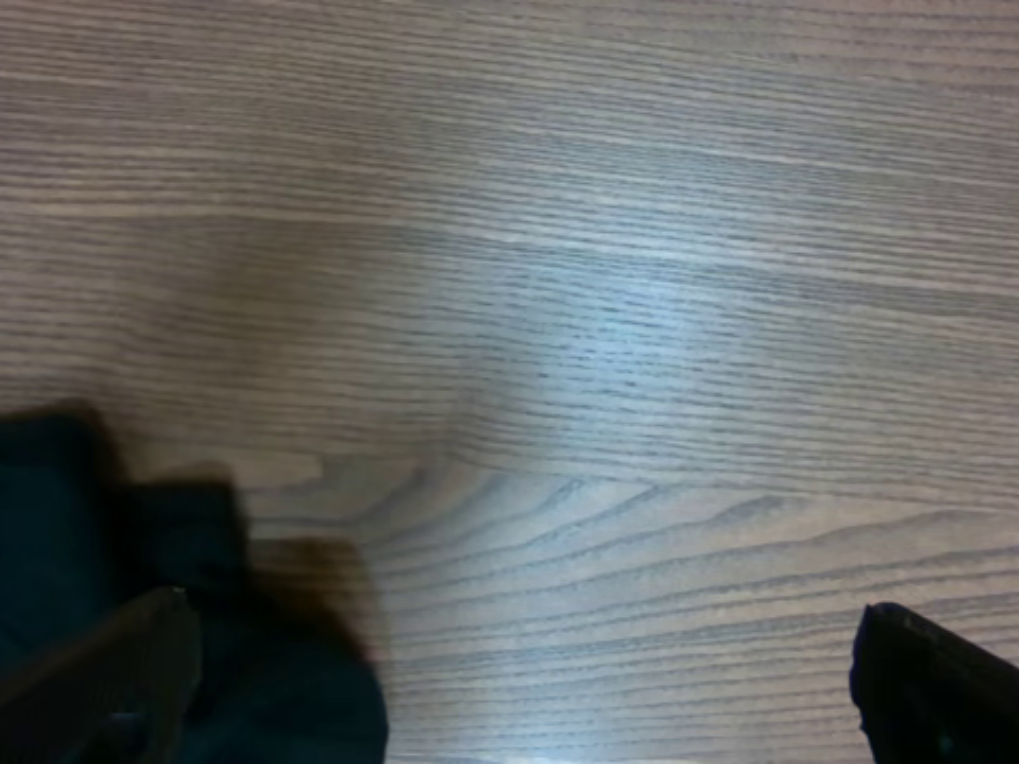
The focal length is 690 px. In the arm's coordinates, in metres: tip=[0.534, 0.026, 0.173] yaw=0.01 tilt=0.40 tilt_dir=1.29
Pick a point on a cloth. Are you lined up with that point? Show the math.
Cloth: at (5, 533)
Going straight down, the gripper lands at: (471, 434)
Gap right in the image ≈ -0.154 m
Gap up in the image ≈ -0.027 m
Image right, in the arm's axes = (cos(yaw), sin(yaw)) = (cos(0.01), sin(0.01)) = (1.000, 0.010)
Image up, in the arm's axes = (-sin(yaw), cos(yaw)) = (-0.010, 1.000)
Move = gap right × image right + gap up × image up = -0.154 × (1.000, 0.010) + (-0.027) × (-0.010, 1.000) = (-0.154, -0.029) m
Goal = tip + move = (0.534, 0.026) + (-0.154, -0.029) = (0.380, -0.003) m
Distance to move = √((-0.154)² + (-0.029)²) = 0.157 m
Lined up (within 0.02 m)? 0.157 ≥ 0.02, so no
